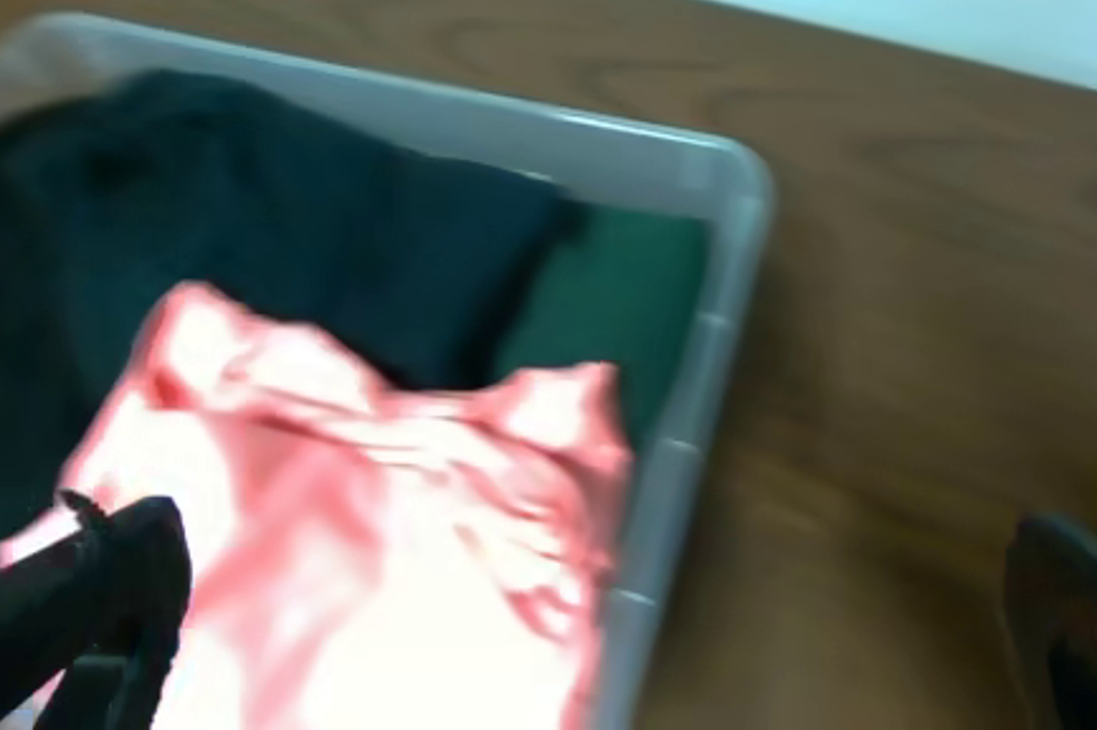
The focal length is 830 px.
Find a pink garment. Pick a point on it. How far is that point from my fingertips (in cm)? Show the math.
Where the fingertips would meet: pixel (591, 572), depth ≈ 9.5 cm
Pink garment: pixel (358, 515), depth ≈ 26.1 cm
Ahead = object depth - fingertip depth = 26.1 - 9.5 = 16.6 cm
Right of the fingertips ≈ -7.4 cm
Down from the fingertips ≈ 4.3 cm
Total distance = √(ahead² + right² + down²) = √(16.6² + (-7.4)² + 4.3²) = 18.7 cm
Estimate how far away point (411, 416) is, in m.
0.283
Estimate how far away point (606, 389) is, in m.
0.291
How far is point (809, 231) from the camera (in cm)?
48.2
